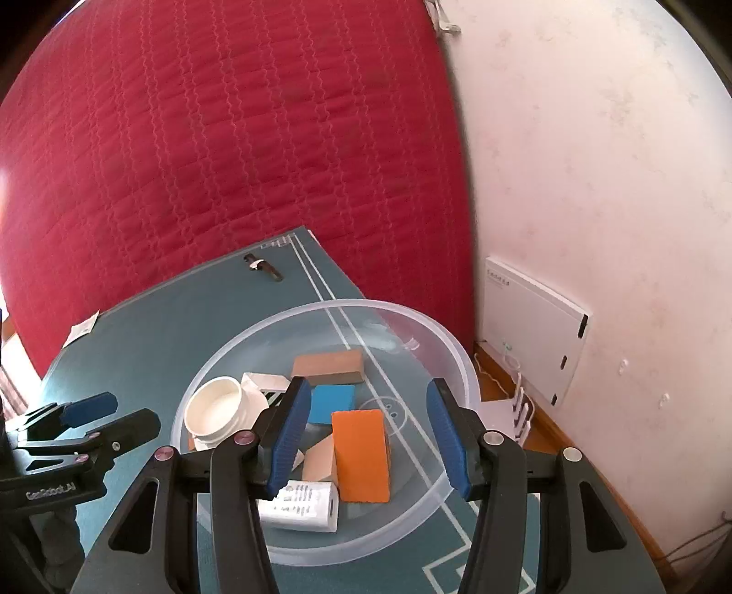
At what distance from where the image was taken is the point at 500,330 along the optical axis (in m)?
0.88

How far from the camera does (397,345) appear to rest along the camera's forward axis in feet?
0.81

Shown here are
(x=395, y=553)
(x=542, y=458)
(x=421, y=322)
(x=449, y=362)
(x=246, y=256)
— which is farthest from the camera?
(x=246, y=256)

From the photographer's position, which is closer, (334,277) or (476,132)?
(334,277)

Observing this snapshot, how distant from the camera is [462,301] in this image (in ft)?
3.10

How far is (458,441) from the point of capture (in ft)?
0.24

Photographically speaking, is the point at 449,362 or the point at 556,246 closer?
the point at 449,362

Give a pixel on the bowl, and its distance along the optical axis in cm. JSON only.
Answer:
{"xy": [458, 360], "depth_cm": 18.4}

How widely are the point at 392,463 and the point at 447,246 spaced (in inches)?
30.20

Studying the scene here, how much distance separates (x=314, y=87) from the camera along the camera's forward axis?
0.51 metres

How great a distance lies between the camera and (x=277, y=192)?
24.10 inches

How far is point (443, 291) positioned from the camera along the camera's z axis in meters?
0.90

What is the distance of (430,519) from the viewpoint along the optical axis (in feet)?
0.42

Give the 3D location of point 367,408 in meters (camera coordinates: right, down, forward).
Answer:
(0.001, 0.074, 0.205)

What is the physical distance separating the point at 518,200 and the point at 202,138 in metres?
0.80

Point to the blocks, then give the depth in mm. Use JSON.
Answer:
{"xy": [360, 458], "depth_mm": 147}

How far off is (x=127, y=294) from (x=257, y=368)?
0.63m

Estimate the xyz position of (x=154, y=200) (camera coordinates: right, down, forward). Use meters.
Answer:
(-0.518, -0.271, 0.507)

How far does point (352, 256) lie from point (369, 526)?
26.30 inches
